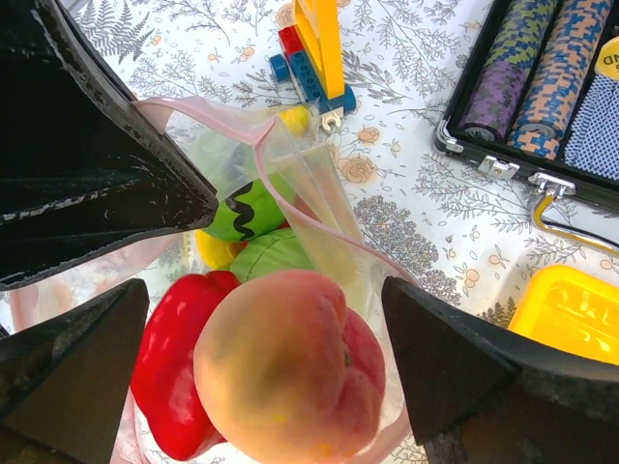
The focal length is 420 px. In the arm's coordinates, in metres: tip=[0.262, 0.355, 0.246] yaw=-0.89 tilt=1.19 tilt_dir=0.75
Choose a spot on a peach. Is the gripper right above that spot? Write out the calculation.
Peach: at (288, 360)
Spot straight below the gripper: (265, 289)
Error right in the picture: about 0.008 m
Error up in the picture: about -0.025 m
Picture right, in the arm's axes = (cos(yaw), sin(yaw)) = (cos(-0.89), sin(-0.89)) = (0.629, -0.777)
Picture up, in the arm's axes = (-sin(yaw), cos(yaw)) = (0.777, 0.629)
Move = error right * picture right + error up * picture up = 0.008 * (0.629, -0.777) + (-0.025) * (0.777, 0.629) = (-0.014, -0.022) m
New position = tip + move = (0.262, 0.355) + (-0.014, -0.022) = (0.248, 0.333) m
Length of the move = sqrt((-0.014)^2 + (-0.022)^2) = 0.026 m
Lined up (within 0.02 m)? 0.026 >= 0.02, so no
